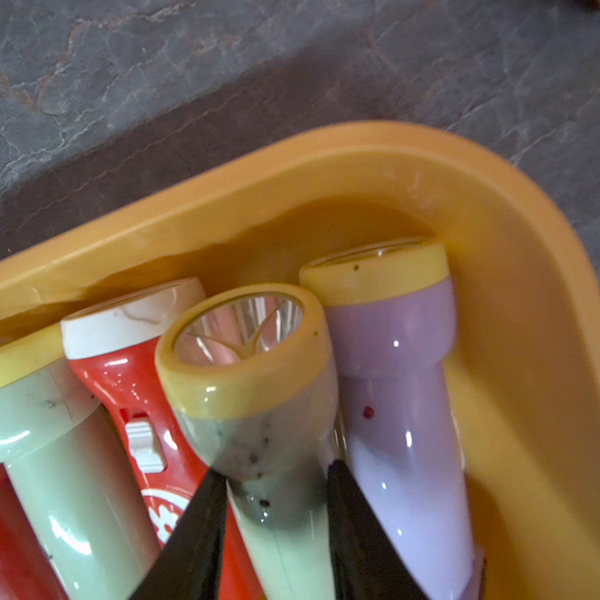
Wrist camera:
Question: Would tapping the boxed lilac flashlight at [394, 363] from the left move it closer to the middle of the image?
Answer: no

Question: If you flipped this picture across its horizontal axis, on which side of the pale green flashlight at [243, 375] would the boxed lilac flashlight at [394, 363] be: left or right?
Answer: right

Question: In this photo, which edge of the white-headed red flashlight at [120, 375] faces toward the pale green flashlight at [243, 375]: left or right?
Answer: right

Question: Is it false that the white-headed red flashlight at [120, 375] sits left of the photo's centre?
Answer: no

